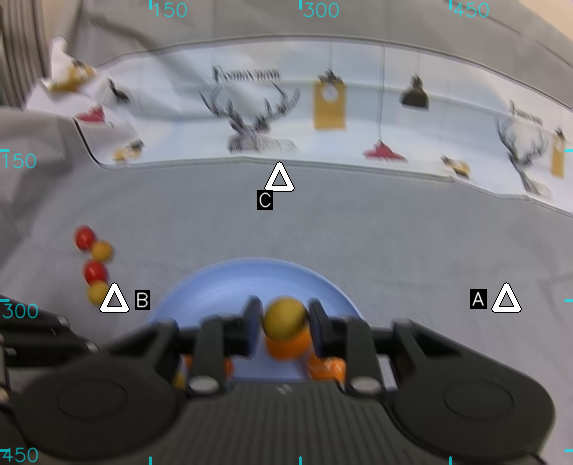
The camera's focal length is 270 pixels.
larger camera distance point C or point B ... point C
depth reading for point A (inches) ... 10
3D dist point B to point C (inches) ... 11
